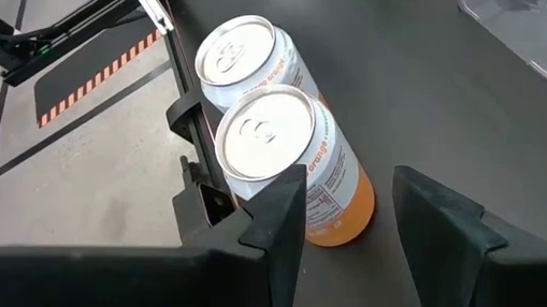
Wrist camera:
The orange can located at (279,131) lies ahead of the gripper tips, along the gripper axis, by 6.5 centimeters.
Centering the tool tip on the orange can located at (279,131) calls for a sideways translation of 3.0 centimeters to the left.
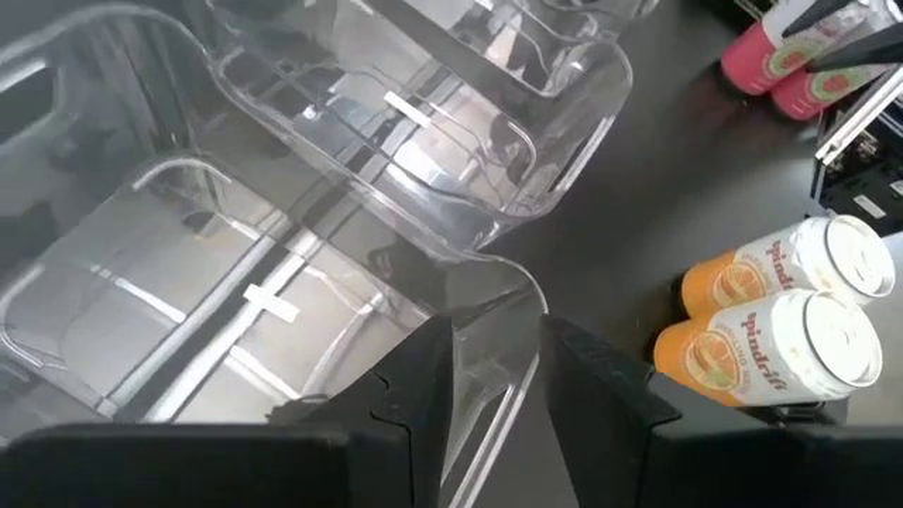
The can located at (785,350) lies ahead of the gripper tips, along the gripper axis, by 12.6 centimeters.
Centering the tool tip on the can located at (785,350) calls for a sideways translation of 17.5 centimeters to the right.
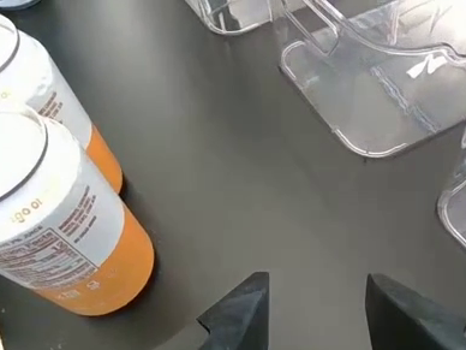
The white can located at (10,196) lies ahead of the gripper tips, along the gripper axis, by 4.2 centimeters.
Centering the tool tip on the white can located at (10,196) calls for a sideways translation of 11.2 centimeters to the left.
